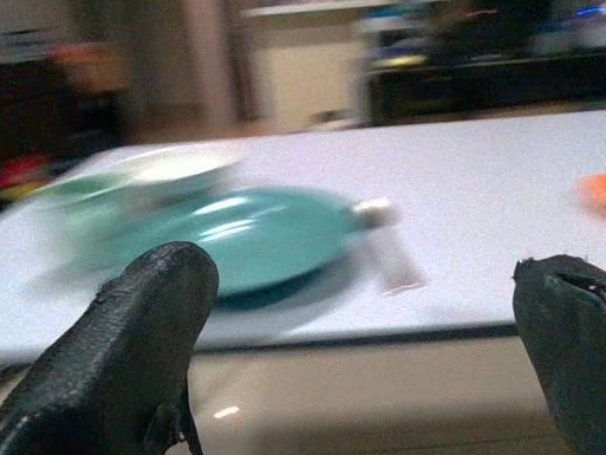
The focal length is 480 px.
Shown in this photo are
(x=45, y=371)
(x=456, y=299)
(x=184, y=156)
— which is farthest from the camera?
(x=184, y=156)

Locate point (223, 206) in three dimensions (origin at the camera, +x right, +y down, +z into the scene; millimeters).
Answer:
(-82, -22, 504)

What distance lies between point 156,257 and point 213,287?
0.02 meters

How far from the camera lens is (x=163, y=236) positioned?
0.46 meters

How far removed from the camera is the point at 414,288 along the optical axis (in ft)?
1.28

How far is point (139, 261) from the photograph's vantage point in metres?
0.08

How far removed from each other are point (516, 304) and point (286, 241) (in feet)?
1.22

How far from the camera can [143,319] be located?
0.07 metres

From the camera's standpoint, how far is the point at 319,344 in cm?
34.9

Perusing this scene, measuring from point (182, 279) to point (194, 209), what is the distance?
1.379 feet

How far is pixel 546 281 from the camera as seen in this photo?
0.277 feet

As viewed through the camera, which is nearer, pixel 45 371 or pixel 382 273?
pixel 45 371

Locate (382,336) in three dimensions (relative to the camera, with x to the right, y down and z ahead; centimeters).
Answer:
(5.7, 7.9, 34.5)

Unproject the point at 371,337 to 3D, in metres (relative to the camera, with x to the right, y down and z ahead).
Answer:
(0.050, 0.080, 0.346)

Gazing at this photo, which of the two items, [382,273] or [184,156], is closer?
[382,273]

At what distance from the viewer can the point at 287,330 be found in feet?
1.17

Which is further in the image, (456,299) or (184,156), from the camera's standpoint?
(184,156)

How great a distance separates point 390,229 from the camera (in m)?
0.49

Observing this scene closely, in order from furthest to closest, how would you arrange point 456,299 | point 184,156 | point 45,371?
point 184,156 → point 456,299 → point 45,371

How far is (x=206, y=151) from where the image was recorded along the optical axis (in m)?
0.65

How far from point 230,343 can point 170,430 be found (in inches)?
11.26

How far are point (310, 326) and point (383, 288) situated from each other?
0.246ft
